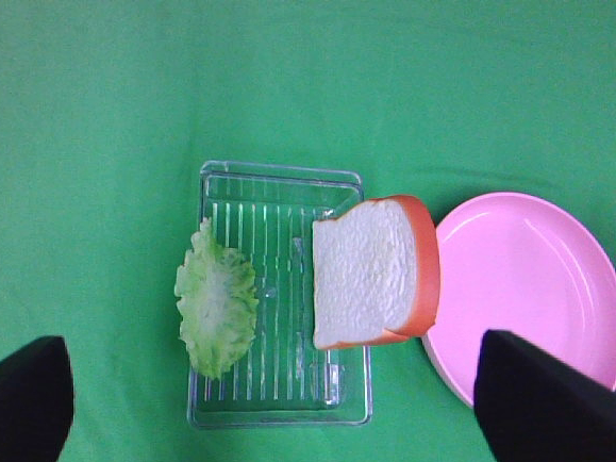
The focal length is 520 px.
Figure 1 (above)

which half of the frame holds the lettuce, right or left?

left

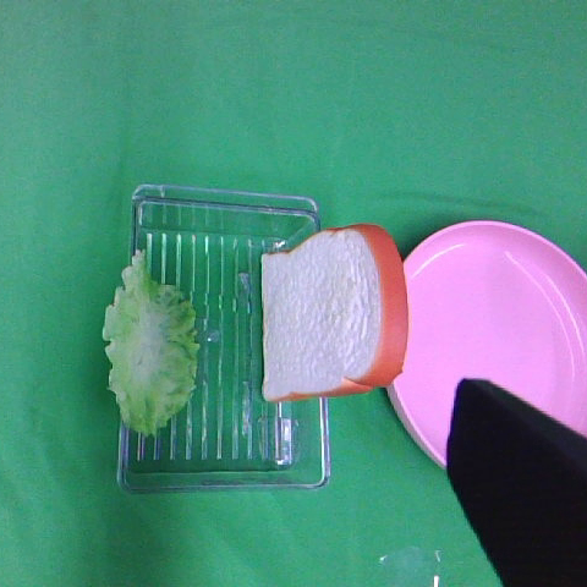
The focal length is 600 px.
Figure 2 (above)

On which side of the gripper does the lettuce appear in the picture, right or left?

left

